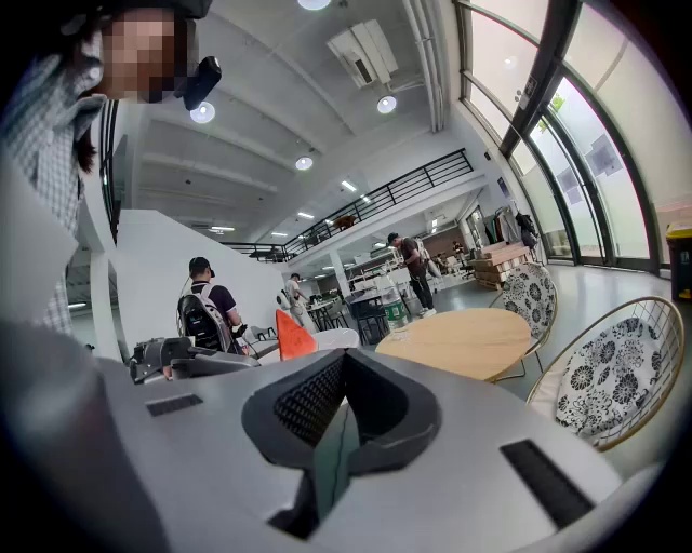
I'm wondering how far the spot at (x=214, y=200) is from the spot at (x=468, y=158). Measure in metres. roughly 7.77 m
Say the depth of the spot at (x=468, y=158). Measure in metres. roughly 3.20 m
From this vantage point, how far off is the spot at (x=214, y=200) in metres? roughly 4.40 m
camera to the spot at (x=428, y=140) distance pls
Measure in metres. roughly 3.67 m
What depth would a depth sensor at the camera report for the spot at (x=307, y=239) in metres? roughly 6.16 m
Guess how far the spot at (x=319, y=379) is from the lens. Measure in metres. roughly 0.08 m
